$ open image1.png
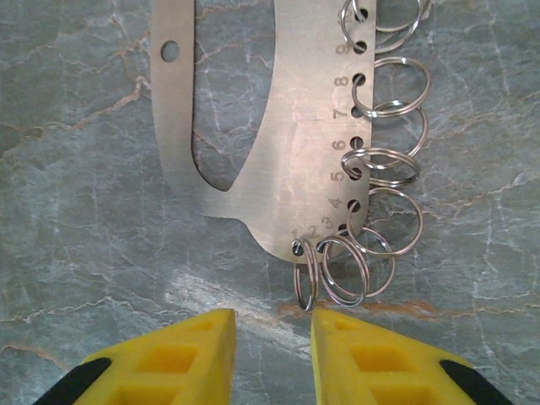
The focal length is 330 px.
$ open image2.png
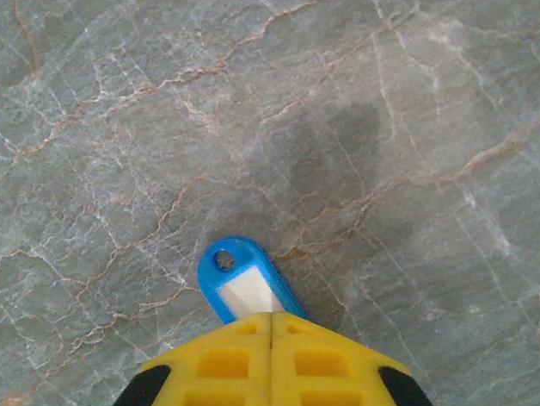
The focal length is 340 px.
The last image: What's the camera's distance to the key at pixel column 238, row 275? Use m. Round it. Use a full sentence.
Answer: The key at pixel column 238, row 275 has a depth from the camera of 0.09 m.
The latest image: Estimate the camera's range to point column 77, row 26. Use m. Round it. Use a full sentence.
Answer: Seen from the camera, point column 77, row 26 lies at a depth of 0.09 m.
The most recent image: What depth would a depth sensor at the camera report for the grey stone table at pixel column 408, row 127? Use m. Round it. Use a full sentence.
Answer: The image puts the grey stone table at pixel column 408, row 127 at a depth of 0.08 m.
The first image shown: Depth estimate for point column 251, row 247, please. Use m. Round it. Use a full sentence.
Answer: Point column 251, row 247 appears at a camera distance of 0.12 m.
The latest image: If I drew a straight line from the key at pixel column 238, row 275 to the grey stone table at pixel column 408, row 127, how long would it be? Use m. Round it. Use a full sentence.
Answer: From the key at pixel column 238, row 275 to the grey stone table at pixel column 408, row 127 it is 0.06 m.
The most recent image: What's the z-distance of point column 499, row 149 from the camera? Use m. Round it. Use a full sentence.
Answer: In camera coordinates, point column 499, row 149 has a depth of 0.08 m.
